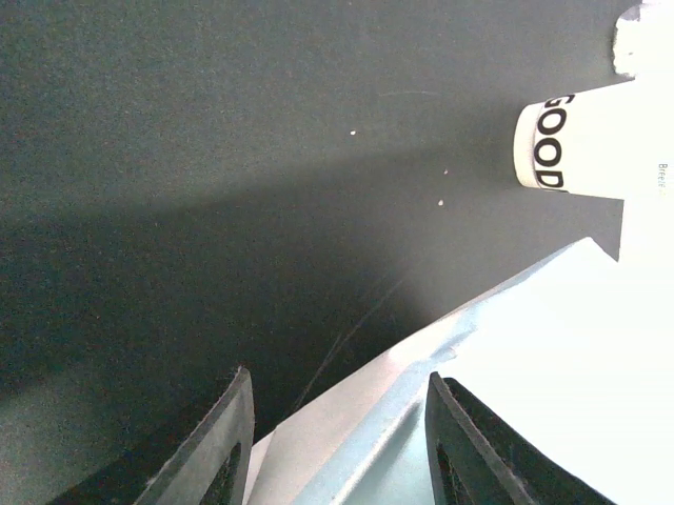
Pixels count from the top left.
1. At what distance from the camera does the spot at [362, 277] appear? Tell me briefly.
It's about 19.0 centimetres away.
2. At what distance from the camera does the spot at [145, 161] appear? Tell me briefly.
It's about 11.6 centimetres away.
3. At what distance from the camera does the spot at [503, 242] appear? Tell me briefly.
It's about 30.2 centimetres away.
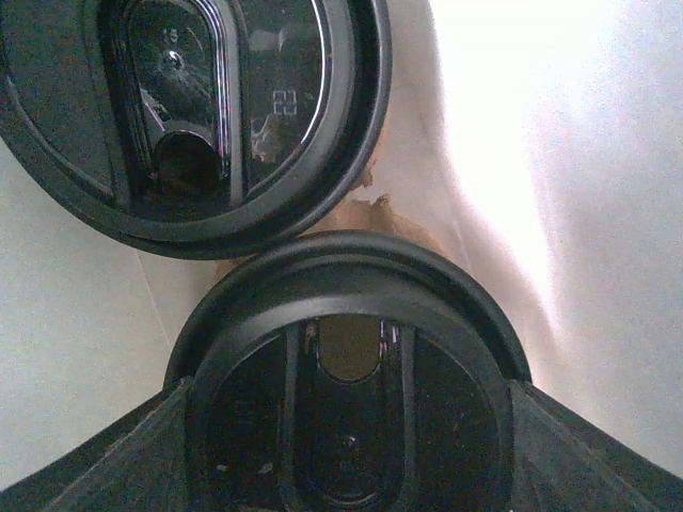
4. At what distance from the camera does the spot at [602, 474] appear? Tell me briefly.
It's about 6.2 centimetres away.
5. At what distance from the camera does the spot at [279, 266] appear? Tell me briefly.
It's about 11.1 centimetres away.
6. At what distance from the camera does the spot at [481, 309] appear? Tell me briefly.
It's about 11.2 centimetres away.
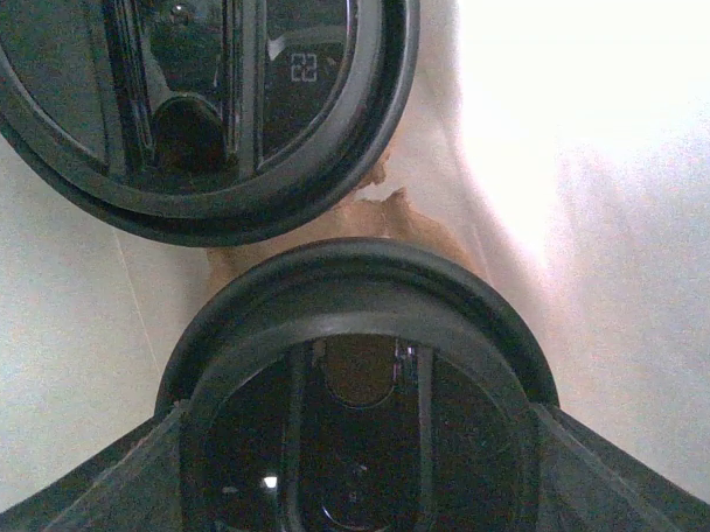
7. At what distance from the camera does the spot at [6, 443] appear? Tell me briefly.
It's about 19.6 centimetres away.
8. At what distance from the camera does the spot at [520, 229] appear? Tell me briefly.
It's about 20.8 centimetres away.
9. At what distance from the camera does the spot at [21, 492] appear? Tell me briefly.
It's about 20.1 centimetres away.
